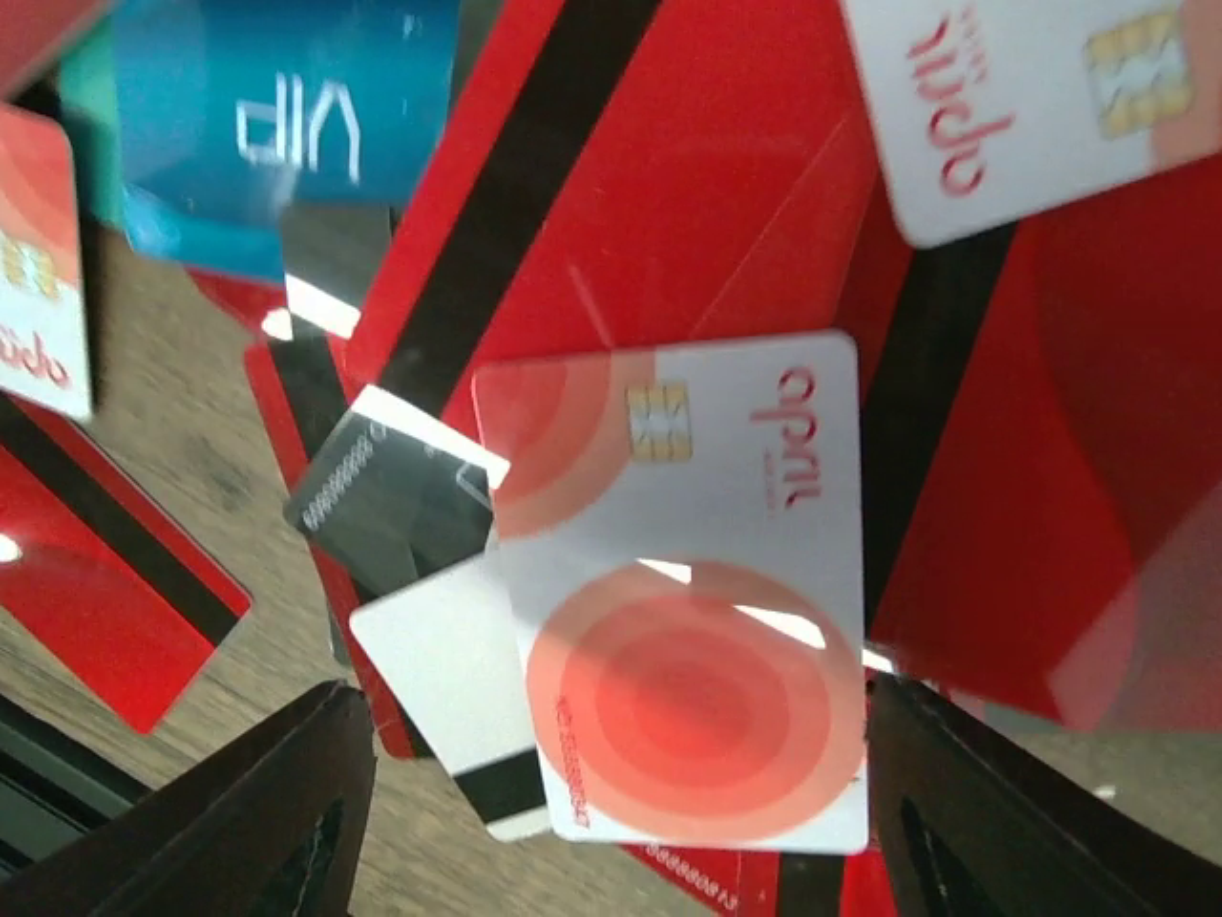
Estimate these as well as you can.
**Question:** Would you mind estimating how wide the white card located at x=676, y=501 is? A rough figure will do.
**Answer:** 5 centimeters.

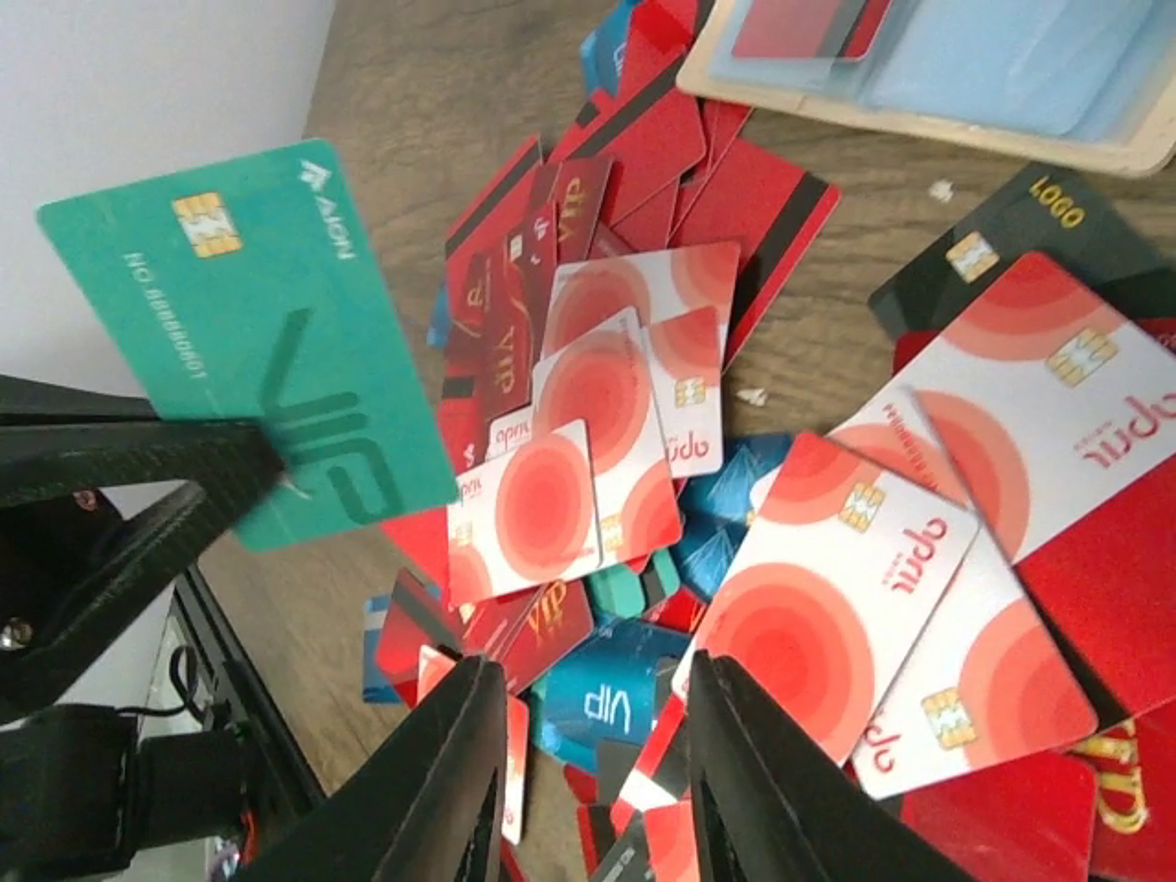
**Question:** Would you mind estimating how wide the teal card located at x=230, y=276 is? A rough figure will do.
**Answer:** 5 centimeters.

